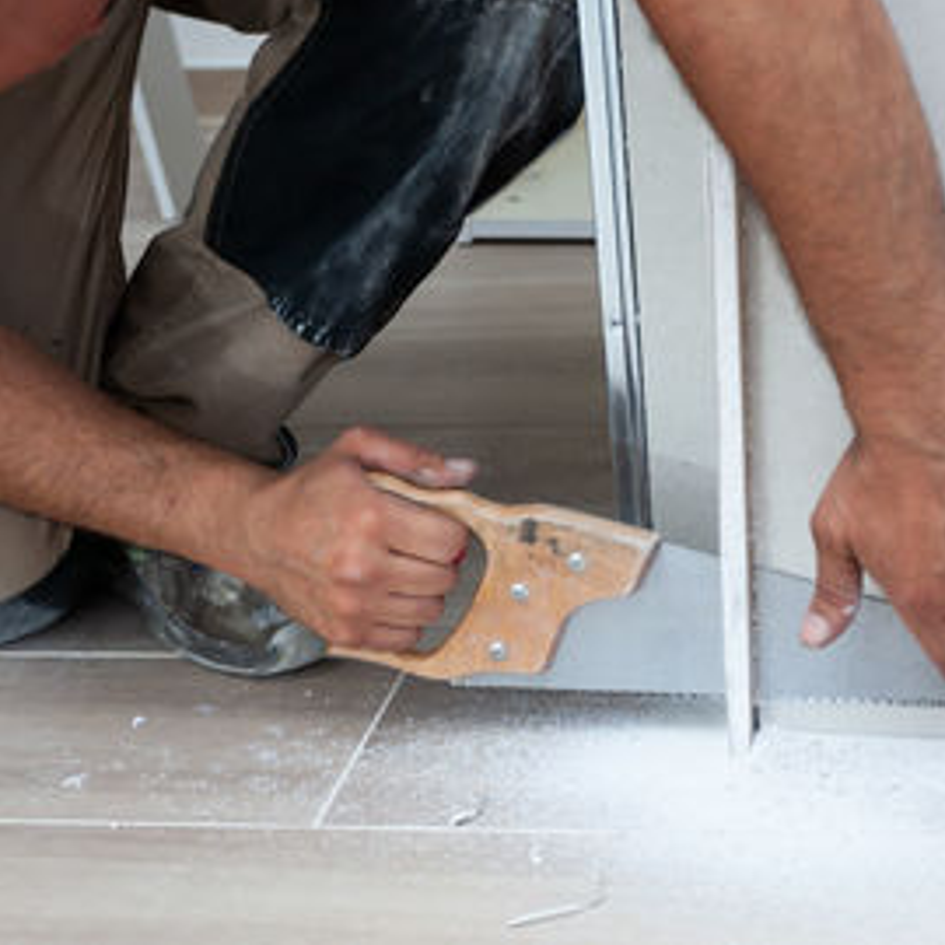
What is the distance between the camera and the metal saw blade at pixel (694, 642)? 190 centimetres.
How far is the wooden saw handle at pixel (523, 582) from me, looking through this camera? 186 centimetres.
Given the point at (78, 267) and the hand saw at pixel (642, 617), return the one closer to the camera. The hand saw at pixel (642, 617).
distance camera the point at (687, 600) 187 centimetres.
Can you measure the wooden saw handle at pixel (523, 582) to the hand saw at pixel (642, 617)? 9 centimetres.
From where this photo was taken, how far away is the point at (372, 180)? 206 centimetres.
Measure how far the metal saw blade at pixel (694, 642) and the point at (372, 180) are from each other. 45 centimetres.
How far back from the lens is the point at (180, 477)? 194 centimetres.
